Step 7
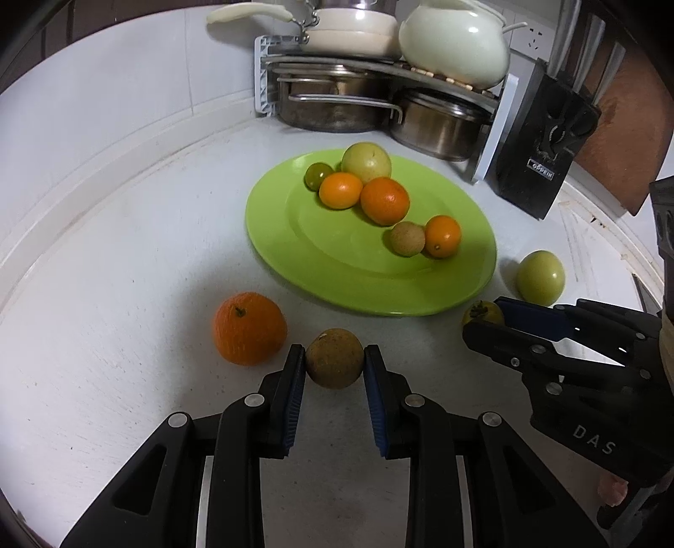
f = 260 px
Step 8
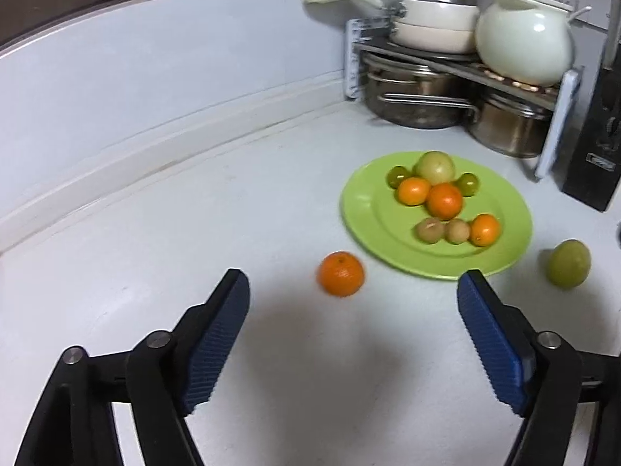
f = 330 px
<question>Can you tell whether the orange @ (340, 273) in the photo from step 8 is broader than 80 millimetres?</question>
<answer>No.</answer>
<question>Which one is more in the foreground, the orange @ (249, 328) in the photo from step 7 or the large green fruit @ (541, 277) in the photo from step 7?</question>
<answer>The orange.</answer>
